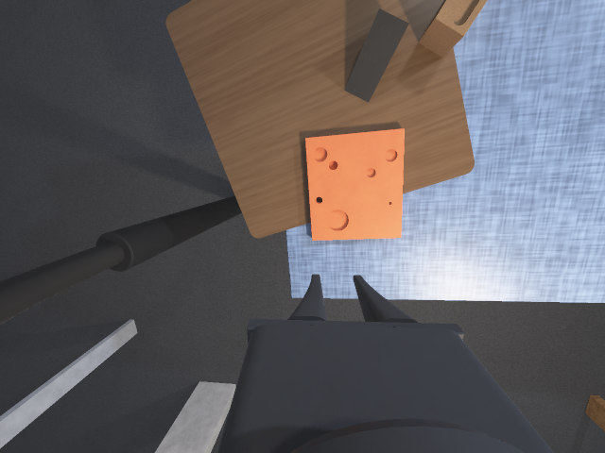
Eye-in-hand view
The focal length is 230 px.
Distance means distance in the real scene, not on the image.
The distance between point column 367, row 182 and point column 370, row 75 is 16.2 centimetres.
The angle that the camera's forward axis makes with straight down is 16°.
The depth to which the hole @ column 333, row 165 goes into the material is 0.7 centimetres.
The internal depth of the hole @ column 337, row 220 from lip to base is 0.5 centimetres.
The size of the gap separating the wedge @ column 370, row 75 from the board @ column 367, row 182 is 4.6 centimetres.
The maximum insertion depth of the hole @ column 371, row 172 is 0.4 centimetres.
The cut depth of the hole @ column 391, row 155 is 0.4 centimetres.
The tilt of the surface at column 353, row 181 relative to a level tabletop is 0°.
